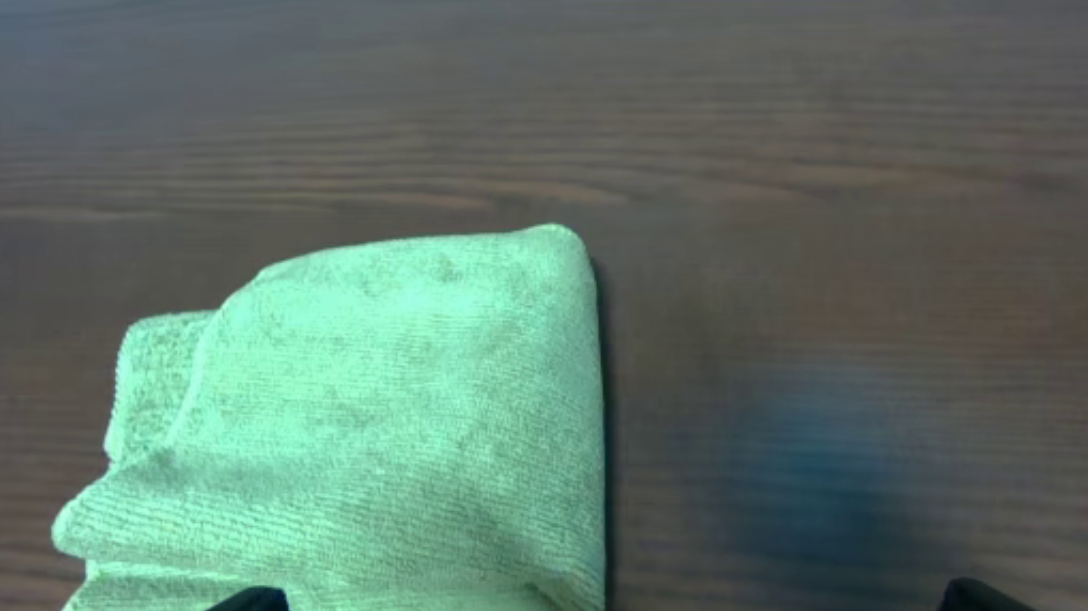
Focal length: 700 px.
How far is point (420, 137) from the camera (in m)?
0.338
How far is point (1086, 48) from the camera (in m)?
0.324
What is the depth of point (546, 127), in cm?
33.2
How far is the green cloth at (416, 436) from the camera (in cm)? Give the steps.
Actual span ≈ 14.6 cm
Endpoints: (111, 464), (601, 420)
Apparent span = √((601 - 111)² + (464 - 420)²) = 492 px
Distance = focal length · actual span / apparent span = 700 · 14.6 / 492 = 20.8 cm
